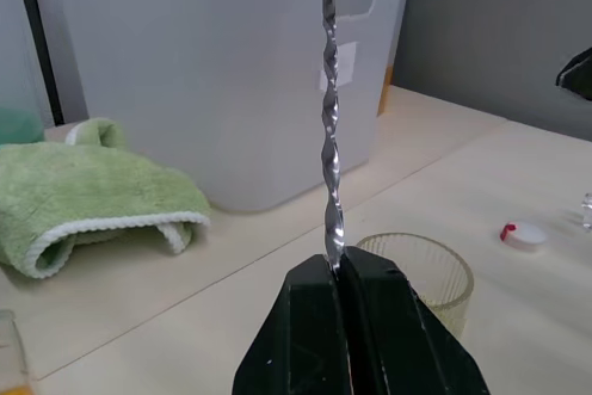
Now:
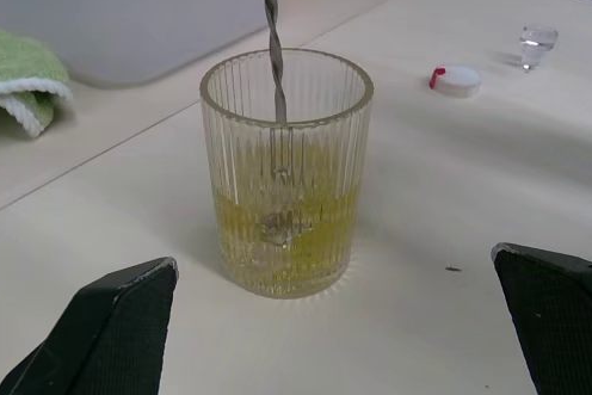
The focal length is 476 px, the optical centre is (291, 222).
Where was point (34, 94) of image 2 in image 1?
[183, 223]
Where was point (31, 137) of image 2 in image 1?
[175, 254]
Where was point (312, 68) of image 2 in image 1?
[421, 249]
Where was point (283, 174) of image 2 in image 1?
hidden
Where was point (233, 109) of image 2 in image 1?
hidden
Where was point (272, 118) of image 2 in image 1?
hidden
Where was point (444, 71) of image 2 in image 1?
[514, 227]
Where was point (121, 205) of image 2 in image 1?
[249, 325]
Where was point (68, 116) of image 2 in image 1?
[201, 237]
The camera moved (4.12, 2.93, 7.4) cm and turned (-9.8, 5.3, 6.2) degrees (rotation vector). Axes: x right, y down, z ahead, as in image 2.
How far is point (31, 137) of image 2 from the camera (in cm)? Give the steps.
Match in image 1: (175, 254)
Lens distortion: small
Without the rotation = (175, 254) rotated by (9.8, -5.3, -6.2) degrees = (127, 187)
Shift in x = 127 - 31 = 96 px
Pixels from centre = 127 - 291 = -164 px
Depth = (focal length * move right - pixels from centre * move ahead) / shift = (476 * 4.12 - (-164) * 7.4) / 96 = (1961.12 - (-1213.6)) / 96 = 3174.72 / 96 = 33.1 cm
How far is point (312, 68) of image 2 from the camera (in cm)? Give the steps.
Match in image 1: (421, 249)
Lens distortion: small
Without the rotation = (421, 249) rotated by (9.8, -5.3, -6.2) degrees = (373, 156)
Shift in y = 156 - 68 = 88 px
Pixels from centre = 156 - 222 = -66 px
Depth = (focal length * move down - pixels from centre * move ahead) / shift = (476 * 2.93 - (-66) * 7.4) / 88 = (1394.68 - (-488.4)) / 88 = 1883.08 / 88 = 21.4 cm
